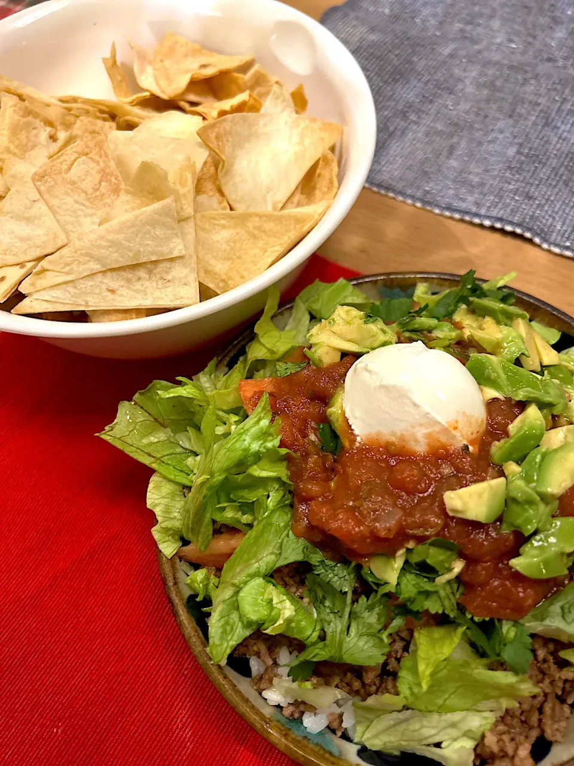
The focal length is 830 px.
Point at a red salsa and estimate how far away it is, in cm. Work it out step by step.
Position in the image: (396, 493)
Opposite edges: (240, 388), (549, 592)
Span in the image = √((549 - 240)² + (592 - 388)²) = 370 px
Actual span ≈ 11.7 cm
Depth = focal length × actual span / span in the image = 830 × 11.7 / 370 = 26.2 cm
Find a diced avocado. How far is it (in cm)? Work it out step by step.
Position in the image: (351, 331)
Opposite edges: (309, 330), (395, 334)
Span in the image = √((395 - 309)² + (334 - 330)²) = 86 px
Actual span ≈ 3.2 cm
Depth = focal length × actual span / span in the image = 830 × 3.2 / 86 = 30.9 cm
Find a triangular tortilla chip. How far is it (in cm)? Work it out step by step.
Position in the image: (125, 286)
Opposite edges: (12, 312), (194, 270)
Span in the image = √((194 - 12)² + (312 - 270)²) = 187 px
Actual span ≈ 7.3 cm
Depth = focal length × actual span / span in the image = 830 × 7.3 / 187 = 32.4 cm
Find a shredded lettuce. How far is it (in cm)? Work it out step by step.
Position in the image: (458, 680)
Opposite edges: (399, 669), (534, 694)
Span in the image = √((534 - 399)² + (694 - 669)²) = 137 px
Actual span ≈ 4.3 cm
Depth = focal length × actual span / span in the image = 830 × 4.3 / 137 = 26.1 cm
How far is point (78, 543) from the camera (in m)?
0.333
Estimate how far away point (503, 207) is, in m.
0.428
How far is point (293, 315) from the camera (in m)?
0.342
